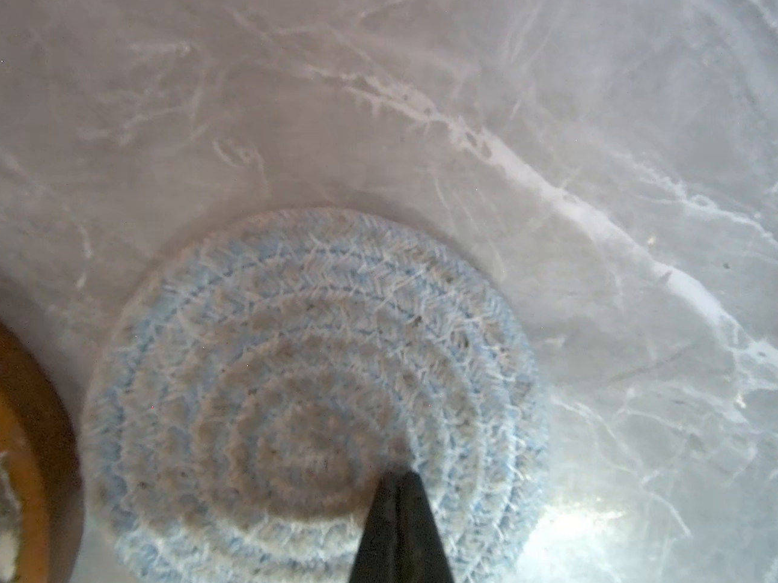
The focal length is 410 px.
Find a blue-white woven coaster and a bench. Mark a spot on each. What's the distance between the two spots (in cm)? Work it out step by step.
Blue-white woven coaster: at (275, 361), depth ≈ 9.1 cm
Bench: at (461, 36), depth ≈ 9.2 cm
Offset across the image ≈ 8.1 cm
Depth offset = 9.2 − 9.1 = 0.1 cm
Distance = √(offset across the image² + depth offset²) = √(8.1² + 0.1²) = 8.1 cm
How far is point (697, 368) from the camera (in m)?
0.106
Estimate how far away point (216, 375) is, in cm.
9.1
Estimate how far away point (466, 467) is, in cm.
9.9
